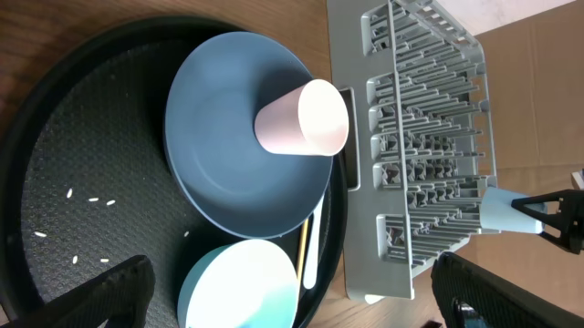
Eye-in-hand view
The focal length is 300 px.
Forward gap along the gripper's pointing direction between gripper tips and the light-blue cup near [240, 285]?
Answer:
14.8 cm forward.
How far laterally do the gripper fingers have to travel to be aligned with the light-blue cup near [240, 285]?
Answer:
I'd say 5.5 cm to the left.
